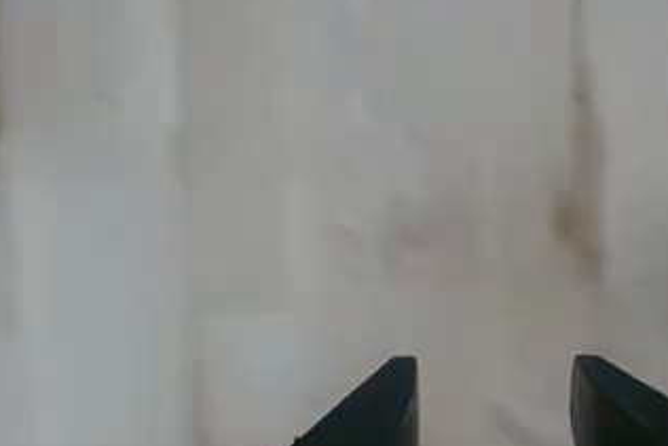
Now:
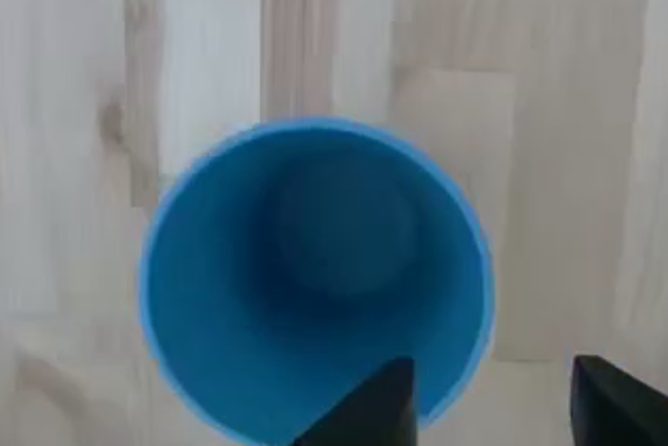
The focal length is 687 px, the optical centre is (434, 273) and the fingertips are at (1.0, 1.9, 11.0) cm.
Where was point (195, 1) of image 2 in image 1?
[626, 122]
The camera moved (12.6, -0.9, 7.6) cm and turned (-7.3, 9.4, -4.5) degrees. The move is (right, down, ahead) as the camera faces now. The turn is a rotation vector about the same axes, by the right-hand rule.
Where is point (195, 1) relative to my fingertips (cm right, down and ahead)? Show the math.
Same point in image 1: (626, 122)
Lens distortion: small
Corrected for the turn = (626, 122) rotated by (7.3, -9.4, 4.5) degrees = (528, 45)
Parallax in x = 528 − 195 = 333 px
Pixels from centre = 528 − 434 = 94 px
Depth = (focal length × move right − pixels from centre × move ahead) / parallax = (687 × 12.6 − 94 × 7.6) / 333 = (8656.2 − 714.4) / 333 = 7941.8 / 333 = 23.8 cm
Right of the camera ≈ -8.4 cm
Down from the camera ≈ -9.6 cm
Offset = (right, down, depth) − fingertips = (-8.4, -9.6, 23.8) − (1.0, 1.9, 11.0) = (-9.4, -11.5, 12.8) cm
Between the fingers? no
